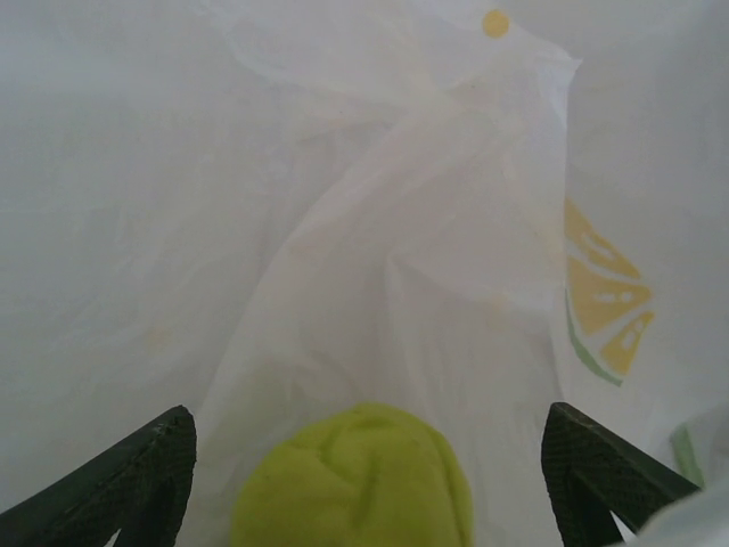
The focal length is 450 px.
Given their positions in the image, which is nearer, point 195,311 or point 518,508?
point 195,311

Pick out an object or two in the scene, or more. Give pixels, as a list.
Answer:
- bag (342, 204)
- yellow-green fruit (352, 483)

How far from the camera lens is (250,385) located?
0.169 metres

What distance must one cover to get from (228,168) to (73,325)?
4.28 inches

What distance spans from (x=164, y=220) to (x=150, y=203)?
0.033 feet

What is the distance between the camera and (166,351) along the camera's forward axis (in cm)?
16.0

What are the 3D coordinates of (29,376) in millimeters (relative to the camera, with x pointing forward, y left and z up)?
(134, 102, -31)

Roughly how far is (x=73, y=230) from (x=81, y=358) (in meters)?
0.052

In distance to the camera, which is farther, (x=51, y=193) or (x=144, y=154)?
(x=144, y=154)

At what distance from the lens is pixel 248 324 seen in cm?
18.4

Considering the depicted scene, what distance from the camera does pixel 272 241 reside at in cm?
21.5

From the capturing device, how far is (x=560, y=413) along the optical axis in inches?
3.47

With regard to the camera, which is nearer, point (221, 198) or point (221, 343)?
point (221, 343)

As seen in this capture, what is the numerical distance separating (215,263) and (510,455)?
0.164m

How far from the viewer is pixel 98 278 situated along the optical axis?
16.2 centimetres

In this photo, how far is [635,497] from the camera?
6.4 centimetres

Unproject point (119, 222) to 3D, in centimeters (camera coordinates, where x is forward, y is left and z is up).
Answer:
(17.8, 9.8, 2.1)

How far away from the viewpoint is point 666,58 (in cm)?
39.8
